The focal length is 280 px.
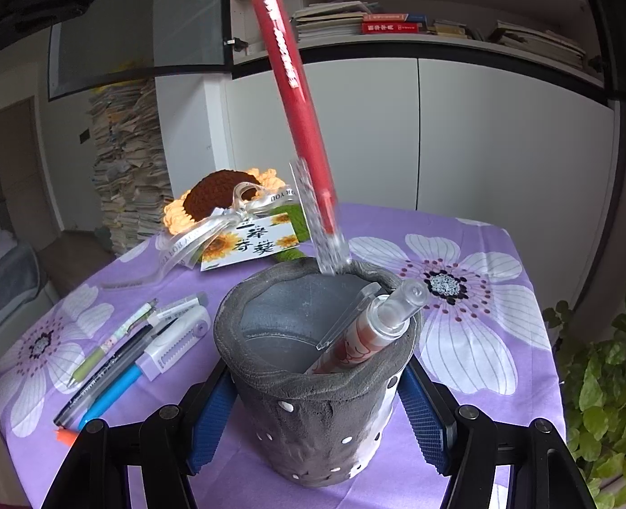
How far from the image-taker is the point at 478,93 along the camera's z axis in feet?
1.477

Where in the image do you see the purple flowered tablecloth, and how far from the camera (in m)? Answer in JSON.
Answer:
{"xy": [477, 358], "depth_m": 0.173}

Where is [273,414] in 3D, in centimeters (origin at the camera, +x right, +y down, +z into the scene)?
(-1.3, 5.0, 7.7)

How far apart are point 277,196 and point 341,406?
0.339 meters

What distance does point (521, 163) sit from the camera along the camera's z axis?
47.5 cm

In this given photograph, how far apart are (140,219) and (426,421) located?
1.416 meters

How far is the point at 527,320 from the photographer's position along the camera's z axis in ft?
0.641

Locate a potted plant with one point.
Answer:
(622, 381)

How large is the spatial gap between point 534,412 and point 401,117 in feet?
1.970

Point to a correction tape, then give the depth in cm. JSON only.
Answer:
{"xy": [175, 345], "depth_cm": 19.0}

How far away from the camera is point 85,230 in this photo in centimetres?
216.3

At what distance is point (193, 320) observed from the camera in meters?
0.208

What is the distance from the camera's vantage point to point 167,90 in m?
0.666

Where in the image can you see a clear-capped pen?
(374, 327)

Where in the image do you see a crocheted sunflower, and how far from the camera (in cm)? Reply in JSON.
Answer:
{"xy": [221, 196], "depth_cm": 38.9}

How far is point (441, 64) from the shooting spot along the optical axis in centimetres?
45.4

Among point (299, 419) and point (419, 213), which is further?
point (419, 213)

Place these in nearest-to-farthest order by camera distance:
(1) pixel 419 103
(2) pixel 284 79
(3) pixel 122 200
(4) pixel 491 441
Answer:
(4) pixel 491 441, (2) pixel 284 79, (1) pixel 419 103, (3) pixel 122 200

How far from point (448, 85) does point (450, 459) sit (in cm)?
64.9

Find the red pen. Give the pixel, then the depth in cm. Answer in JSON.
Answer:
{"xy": [294, 92], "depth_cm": 7.5}

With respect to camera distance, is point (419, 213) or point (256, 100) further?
point (256, 100)

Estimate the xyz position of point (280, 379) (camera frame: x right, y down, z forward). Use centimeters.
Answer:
(-0.9, 3.5, 7.3)

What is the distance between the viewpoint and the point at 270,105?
25.86 inches
